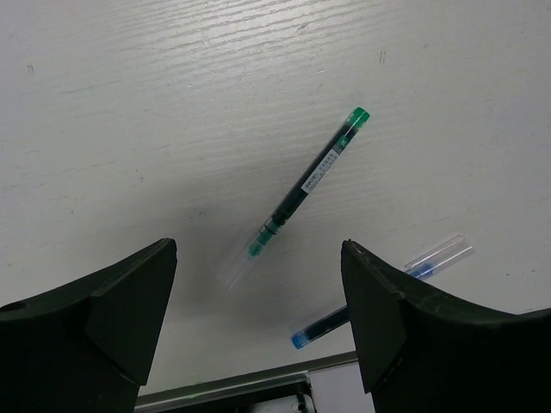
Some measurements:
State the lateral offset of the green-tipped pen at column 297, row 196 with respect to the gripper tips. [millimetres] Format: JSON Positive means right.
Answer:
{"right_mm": 22}
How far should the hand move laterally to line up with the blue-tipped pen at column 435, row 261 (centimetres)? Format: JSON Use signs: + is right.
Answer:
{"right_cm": 12.2}
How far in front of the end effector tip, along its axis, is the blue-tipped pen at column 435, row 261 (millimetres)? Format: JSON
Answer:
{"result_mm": 41}
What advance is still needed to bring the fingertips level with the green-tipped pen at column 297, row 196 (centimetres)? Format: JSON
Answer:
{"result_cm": 5.7}
